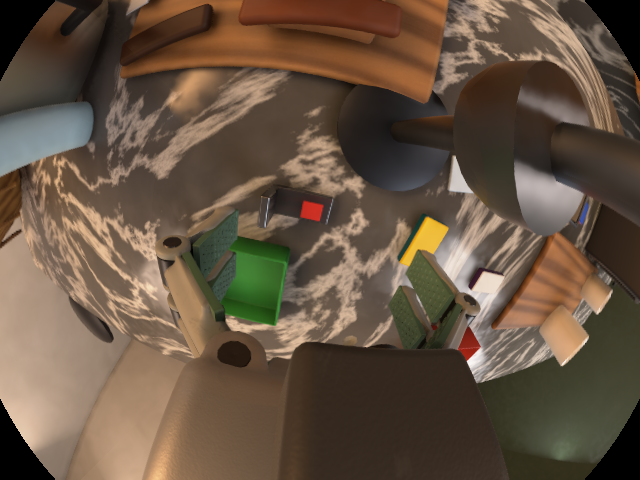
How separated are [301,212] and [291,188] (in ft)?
0.080

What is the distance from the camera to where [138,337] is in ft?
1.163

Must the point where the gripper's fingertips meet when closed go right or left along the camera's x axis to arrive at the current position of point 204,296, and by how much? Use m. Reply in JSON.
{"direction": "left", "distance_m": 0.037}

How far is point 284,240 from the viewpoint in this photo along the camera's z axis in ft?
0.737

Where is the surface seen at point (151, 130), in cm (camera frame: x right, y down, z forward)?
(-18.6, -12.1, 16.4)

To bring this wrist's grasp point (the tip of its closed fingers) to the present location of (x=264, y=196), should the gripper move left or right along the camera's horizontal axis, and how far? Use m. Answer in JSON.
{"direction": "left", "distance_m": 0.044}

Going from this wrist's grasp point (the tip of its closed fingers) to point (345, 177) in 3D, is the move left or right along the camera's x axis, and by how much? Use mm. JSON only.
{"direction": "right", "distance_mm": 22}

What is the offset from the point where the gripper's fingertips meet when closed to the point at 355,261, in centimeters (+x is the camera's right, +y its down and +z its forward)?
(3.7, 0.9, 10.0)

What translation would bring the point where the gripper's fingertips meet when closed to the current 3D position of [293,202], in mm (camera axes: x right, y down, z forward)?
(-27, -50, 62)

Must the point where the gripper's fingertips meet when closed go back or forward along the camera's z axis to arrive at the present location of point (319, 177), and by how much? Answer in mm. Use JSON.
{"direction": "forward", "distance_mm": 59}

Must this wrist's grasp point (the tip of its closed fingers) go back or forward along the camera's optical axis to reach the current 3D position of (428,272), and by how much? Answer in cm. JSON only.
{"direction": "back", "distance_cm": 2.4}

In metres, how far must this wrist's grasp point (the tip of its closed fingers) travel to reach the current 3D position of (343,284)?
0.124

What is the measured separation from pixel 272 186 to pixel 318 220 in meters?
0.052

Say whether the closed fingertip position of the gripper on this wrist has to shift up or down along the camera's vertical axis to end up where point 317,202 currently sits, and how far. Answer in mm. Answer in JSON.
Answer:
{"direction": "up", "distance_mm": 50}

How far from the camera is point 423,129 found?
0.102m

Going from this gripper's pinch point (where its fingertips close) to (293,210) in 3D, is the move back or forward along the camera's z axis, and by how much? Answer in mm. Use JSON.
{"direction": "forward", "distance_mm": 66}

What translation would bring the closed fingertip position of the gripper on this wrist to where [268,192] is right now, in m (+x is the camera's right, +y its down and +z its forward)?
(-0.044, -0.054, 0.032)

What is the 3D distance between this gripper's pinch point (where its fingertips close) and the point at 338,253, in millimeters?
98

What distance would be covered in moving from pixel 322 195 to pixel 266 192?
0.054 metres

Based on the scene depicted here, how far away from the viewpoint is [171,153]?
17.8 centimetres
